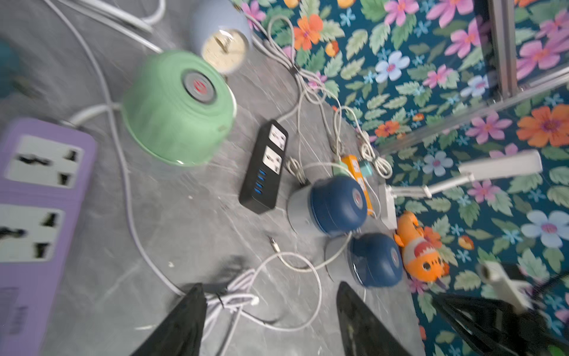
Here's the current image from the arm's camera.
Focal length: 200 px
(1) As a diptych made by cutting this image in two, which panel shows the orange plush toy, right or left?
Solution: right
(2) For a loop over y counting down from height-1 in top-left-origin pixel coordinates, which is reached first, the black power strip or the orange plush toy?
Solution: the orange plush toy
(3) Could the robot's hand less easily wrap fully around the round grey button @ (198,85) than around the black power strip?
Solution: no
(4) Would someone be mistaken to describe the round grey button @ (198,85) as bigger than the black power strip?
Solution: yes
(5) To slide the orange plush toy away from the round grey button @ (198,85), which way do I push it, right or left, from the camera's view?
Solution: right
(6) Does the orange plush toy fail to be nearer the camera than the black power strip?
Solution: yes
